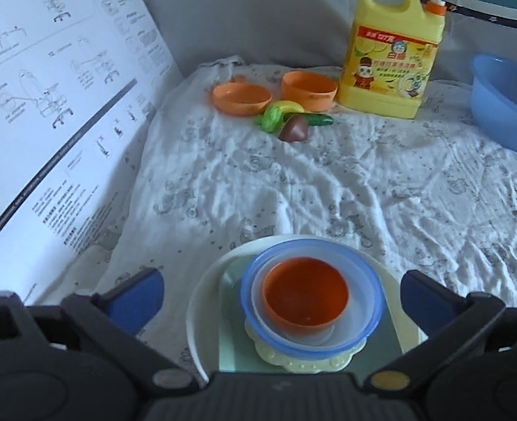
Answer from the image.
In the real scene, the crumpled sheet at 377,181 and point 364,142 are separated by 0.090 m, point to point.
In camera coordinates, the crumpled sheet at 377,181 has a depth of 0.460 m.
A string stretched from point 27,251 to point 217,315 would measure 0.199 m.
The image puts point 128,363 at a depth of 0.068 m.
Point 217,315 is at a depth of 0.292 m.
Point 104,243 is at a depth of 0.380 m.
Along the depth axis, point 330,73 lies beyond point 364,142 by 0.149 m.
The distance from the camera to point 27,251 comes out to 0.312 m.
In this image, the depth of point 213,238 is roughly 0.371 m.
